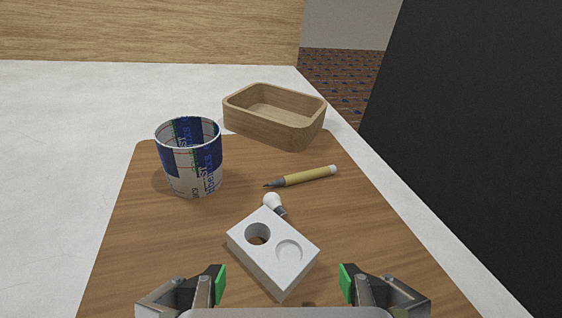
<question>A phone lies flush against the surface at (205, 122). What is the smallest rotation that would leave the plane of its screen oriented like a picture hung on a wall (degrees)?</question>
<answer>0°</answer>
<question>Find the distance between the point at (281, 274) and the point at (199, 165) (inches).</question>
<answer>5.0 inches</answer>
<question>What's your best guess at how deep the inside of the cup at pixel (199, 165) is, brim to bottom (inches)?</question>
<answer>2.5 inches</answer>
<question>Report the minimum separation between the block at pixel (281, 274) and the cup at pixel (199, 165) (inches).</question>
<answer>2.5 inches</answer>
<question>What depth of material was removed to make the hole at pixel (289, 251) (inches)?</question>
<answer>0.2 inches</answer>
